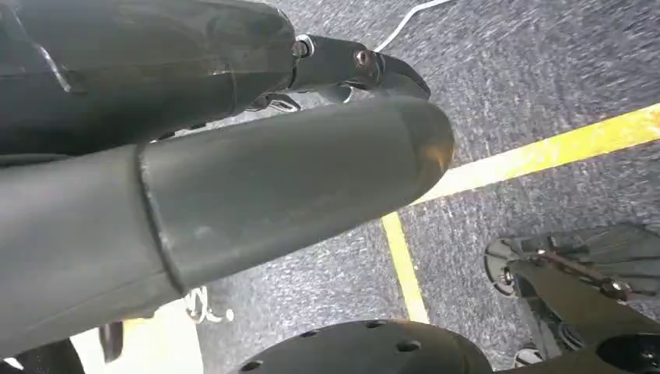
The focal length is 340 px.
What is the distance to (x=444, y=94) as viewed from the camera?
2.140 ft

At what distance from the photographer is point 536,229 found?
53.4 cm

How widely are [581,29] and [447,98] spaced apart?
0.219 metres

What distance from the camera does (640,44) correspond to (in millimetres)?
449

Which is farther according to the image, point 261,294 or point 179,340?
point 179,340

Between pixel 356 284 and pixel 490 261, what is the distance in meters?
0.351

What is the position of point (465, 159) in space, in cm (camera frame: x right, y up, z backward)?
(24.9, 5.4, -61.9)

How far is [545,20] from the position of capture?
0.529m

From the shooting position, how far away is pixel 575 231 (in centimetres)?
49.3

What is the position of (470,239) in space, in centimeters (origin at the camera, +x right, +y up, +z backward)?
(25.7, -9.2, -61.4)

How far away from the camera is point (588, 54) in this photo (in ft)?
1.603

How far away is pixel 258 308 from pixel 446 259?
73.8 cm

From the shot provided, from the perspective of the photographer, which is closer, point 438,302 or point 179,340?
point 438,302

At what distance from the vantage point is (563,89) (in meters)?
0.511

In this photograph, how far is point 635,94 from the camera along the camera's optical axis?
0.452 metres

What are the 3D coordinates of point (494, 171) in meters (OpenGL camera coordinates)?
(0.286, 0.031, -0.582)

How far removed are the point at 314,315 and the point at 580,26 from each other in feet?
2.791

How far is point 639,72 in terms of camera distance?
1.476 feet

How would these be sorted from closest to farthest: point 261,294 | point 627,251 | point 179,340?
point 627,251, point 261,294, point 179,340

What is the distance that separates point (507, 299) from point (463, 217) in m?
0.154

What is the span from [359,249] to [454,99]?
0.406 meters

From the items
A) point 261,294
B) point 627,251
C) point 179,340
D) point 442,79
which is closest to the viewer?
point 627,251

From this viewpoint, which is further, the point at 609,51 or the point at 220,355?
the point at 220,355
